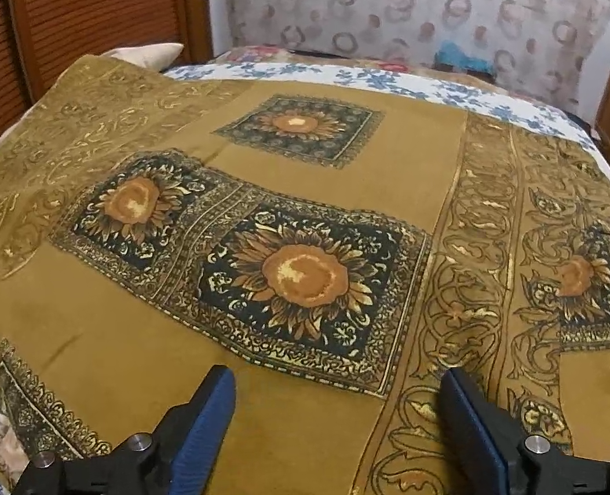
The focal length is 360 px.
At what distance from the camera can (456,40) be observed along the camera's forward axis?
5.351 ft

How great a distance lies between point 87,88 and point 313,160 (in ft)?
1.03

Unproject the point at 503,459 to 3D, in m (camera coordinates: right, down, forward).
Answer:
(0.044, 0.047, 0.061)

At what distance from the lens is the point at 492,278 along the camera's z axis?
14.0 cm

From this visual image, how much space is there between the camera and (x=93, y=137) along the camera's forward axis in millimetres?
273

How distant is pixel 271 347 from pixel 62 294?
0.345 feet

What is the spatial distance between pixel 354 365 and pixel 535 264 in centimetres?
10.2

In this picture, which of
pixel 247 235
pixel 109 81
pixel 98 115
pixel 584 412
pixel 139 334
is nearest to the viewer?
pixel 584 412

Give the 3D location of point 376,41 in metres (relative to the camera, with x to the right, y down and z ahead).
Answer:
(0.384, -1.214, 1.810)

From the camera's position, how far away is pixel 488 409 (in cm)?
8.0

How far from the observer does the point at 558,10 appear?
1.22m

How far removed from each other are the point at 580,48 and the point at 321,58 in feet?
4.74

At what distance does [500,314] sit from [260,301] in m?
0.10

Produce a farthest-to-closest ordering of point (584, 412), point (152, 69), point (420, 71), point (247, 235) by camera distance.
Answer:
1. point (420, 71)
2. point (152, 69)
3. point (247, 235)
4. point (584, 412)

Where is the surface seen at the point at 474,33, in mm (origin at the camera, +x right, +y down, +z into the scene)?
(891, -1213, 1558)

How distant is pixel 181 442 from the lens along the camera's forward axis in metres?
0.07

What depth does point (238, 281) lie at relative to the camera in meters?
0.14

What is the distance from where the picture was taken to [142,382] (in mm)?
110

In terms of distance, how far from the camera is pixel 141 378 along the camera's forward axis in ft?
0.36

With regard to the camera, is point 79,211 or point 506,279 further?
point 79,211

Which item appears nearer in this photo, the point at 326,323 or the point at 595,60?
the point at 326,323

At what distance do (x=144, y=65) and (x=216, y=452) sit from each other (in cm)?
46.7

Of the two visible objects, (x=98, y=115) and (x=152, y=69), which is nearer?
(x=98, y=115)
